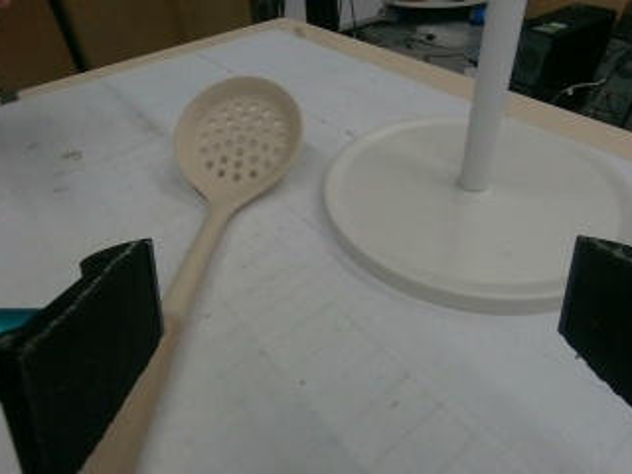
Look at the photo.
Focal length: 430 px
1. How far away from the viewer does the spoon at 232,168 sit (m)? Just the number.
0.332
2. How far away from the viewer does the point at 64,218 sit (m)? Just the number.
0.317
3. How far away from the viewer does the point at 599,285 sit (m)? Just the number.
0.076
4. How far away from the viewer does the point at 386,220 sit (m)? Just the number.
0.274
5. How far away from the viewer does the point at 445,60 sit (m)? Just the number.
2.481
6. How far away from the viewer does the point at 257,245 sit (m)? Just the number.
0.281
